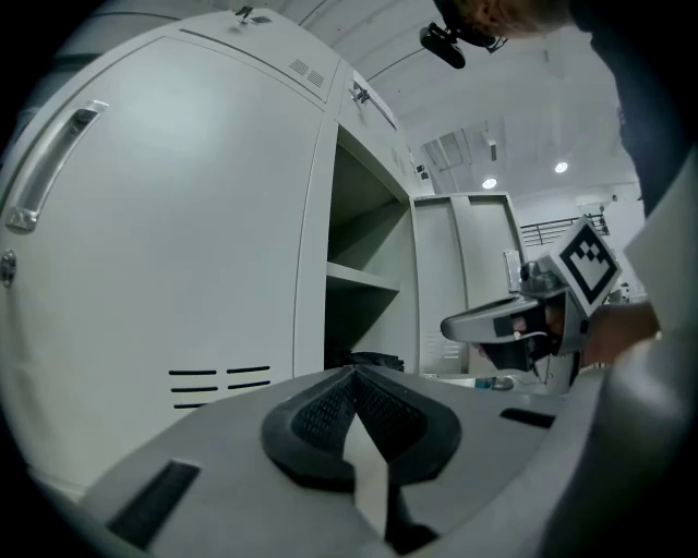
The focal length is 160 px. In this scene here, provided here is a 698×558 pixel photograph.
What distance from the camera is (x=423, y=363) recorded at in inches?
11.98

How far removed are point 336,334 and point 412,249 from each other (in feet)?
1.076

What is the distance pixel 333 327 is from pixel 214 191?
46.7cm

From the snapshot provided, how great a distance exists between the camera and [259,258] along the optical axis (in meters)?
0.110

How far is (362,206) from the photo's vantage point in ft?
1.436

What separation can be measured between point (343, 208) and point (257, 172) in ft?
1.180

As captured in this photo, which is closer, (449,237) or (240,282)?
(240,282)

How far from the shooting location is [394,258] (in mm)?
398

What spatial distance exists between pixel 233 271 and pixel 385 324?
1.149ft

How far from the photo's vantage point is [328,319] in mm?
521

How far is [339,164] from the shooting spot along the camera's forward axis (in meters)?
0.278

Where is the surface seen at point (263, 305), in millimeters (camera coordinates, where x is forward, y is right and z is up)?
(108, -62, -18)

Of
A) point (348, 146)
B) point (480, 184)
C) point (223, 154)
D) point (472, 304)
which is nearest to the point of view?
point (223, 154)

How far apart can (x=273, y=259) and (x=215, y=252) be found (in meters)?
0.041

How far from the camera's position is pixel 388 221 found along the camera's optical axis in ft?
1.388

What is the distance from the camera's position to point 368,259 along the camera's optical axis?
0.455 meters

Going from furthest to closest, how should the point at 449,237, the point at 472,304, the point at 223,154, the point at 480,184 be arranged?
the point at 480,184 > the point at 449,237 > the point at 472,304 > the point at 223,154

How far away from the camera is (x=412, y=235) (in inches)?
14.56

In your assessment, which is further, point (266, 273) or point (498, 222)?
point (498, 222)

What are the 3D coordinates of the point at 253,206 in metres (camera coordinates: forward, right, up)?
(0.109, -0.074, 0.056)

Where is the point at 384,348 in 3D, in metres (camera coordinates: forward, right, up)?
(0.377, 0.083, -0.166)

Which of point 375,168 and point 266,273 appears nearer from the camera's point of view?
point 266,273

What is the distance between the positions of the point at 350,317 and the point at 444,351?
0.256m
